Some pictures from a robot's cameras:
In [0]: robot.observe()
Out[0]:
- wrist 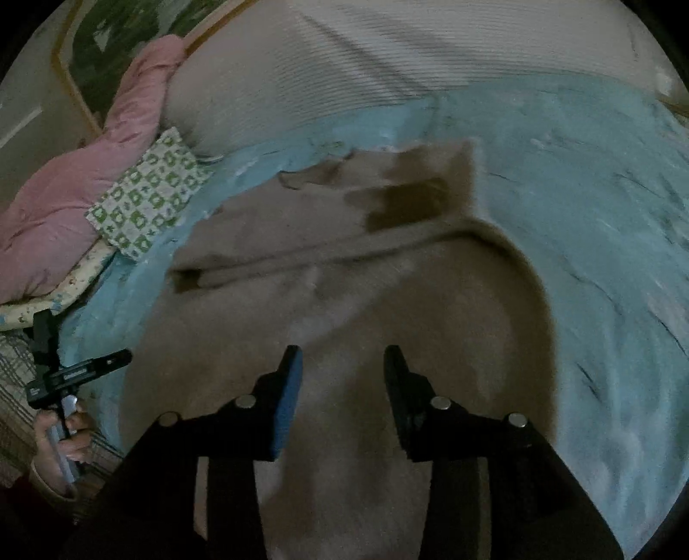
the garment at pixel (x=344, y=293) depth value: 0.233 meters
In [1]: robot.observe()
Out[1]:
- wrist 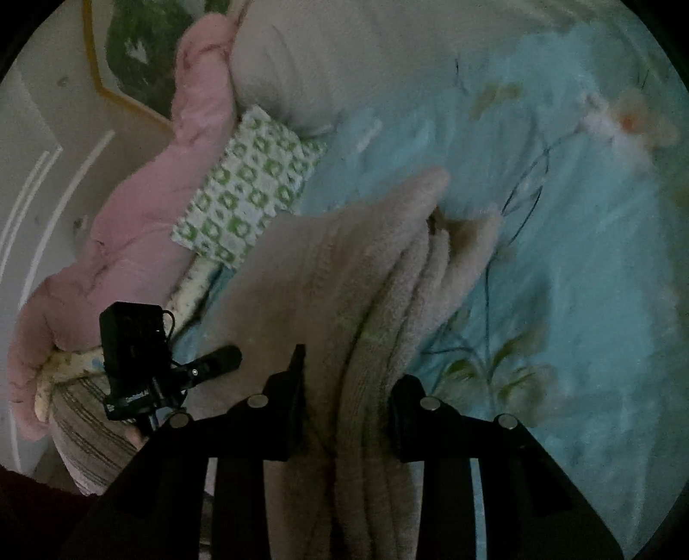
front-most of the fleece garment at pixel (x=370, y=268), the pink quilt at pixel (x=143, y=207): the fleece garment
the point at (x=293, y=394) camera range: 0.087 meters
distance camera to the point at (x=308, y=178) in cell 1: 0.530 meters
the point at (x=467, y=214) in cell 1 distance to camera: 0.186 meters
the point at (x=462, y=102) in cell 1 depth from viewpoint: 0.230 meters
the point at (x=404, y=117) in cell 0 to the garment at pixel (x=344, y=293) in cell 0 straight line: 0.408 meters
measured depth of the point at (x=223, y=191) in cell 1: 0.490 meters
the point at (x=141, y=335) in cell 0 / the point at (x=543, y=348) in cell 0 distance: 0.495 meters
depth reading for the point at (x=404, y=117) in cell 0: 0.430 meters
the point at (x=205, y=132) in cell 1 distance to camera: 0.435 meters
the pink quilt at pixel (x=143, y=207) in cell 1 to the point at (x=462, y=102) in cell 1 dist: 0.621 meters
